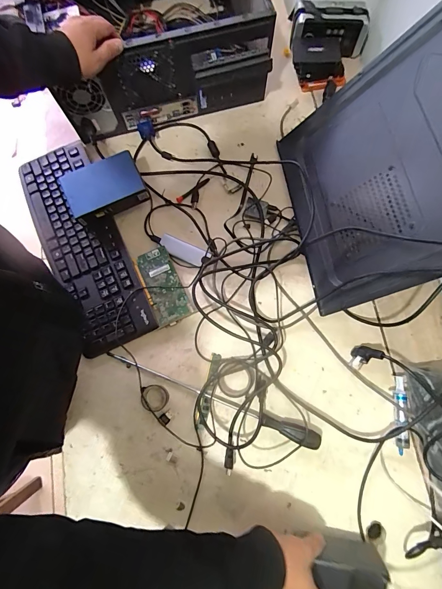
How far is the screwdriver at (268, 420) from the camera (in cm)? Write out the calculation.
Edges: (108, 355), (319, 447)
Physical span across the view ≈ 40.6 cm
Apparent span = √((319 - 108)² + (447 - 355)²) = 230 px
Focal length ≈ 310 px
Depth = focal length × physical span / apparent span = 310 × 40.6 / 230 = 54.7 cm
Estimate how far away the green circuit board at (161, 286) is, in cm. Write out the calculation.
Edges: (148, 252), (178, 321)
Physical span across the view ≈ 14.4 cm
Apparent span = √((178 - 148)² + (321 - 252)²) = 75 px
Depth = focal length × physical span / apparent span = 310 × 14.4 / 75 = 59.5 cm
